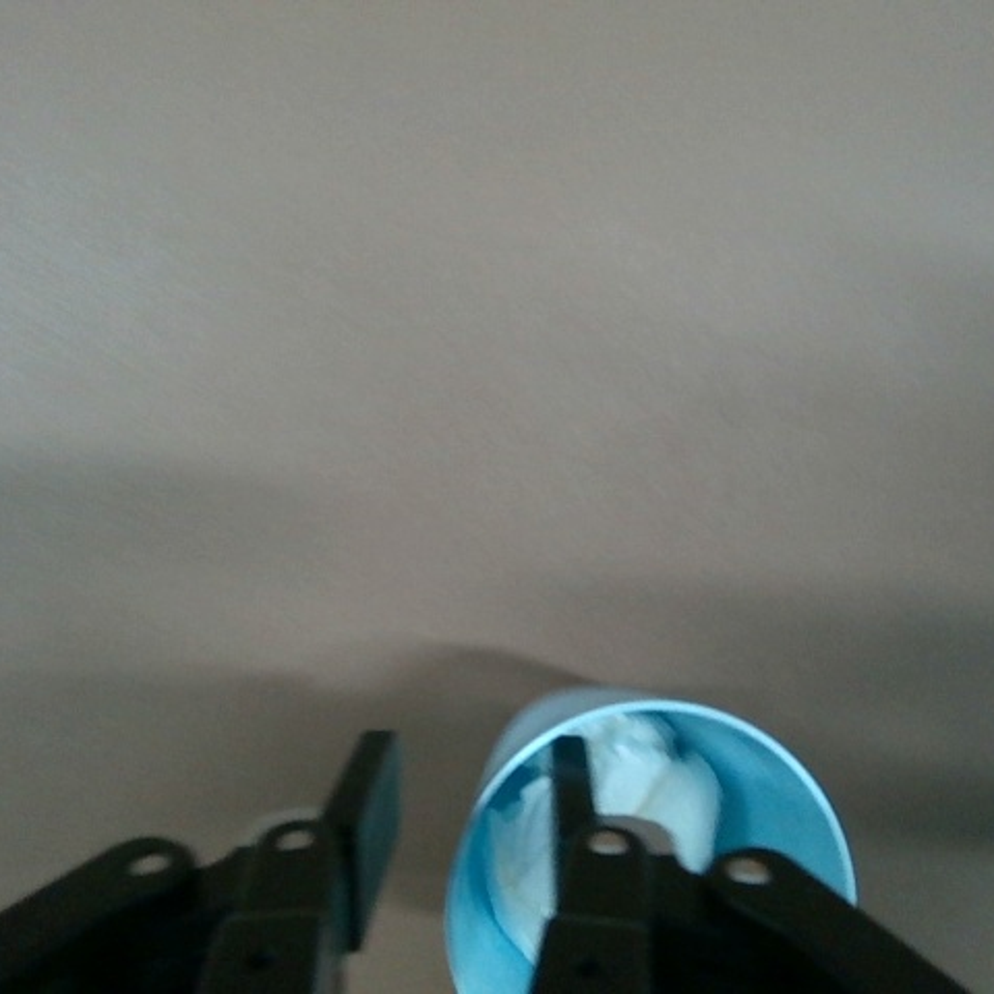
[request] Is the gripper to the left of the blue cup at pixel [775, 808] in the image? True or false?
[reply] true
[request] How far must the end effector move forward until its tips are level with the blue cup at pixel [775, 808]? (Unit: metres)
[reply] 0.021
